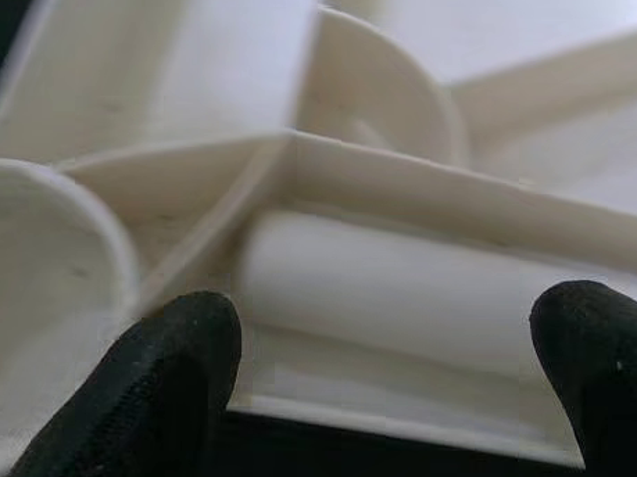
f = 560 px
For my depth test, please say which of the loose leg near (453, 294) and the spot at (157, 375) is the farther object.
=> The loose leg near (453, 294), it's more distant.
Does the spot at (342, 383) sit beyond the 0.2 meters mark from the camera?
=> No.
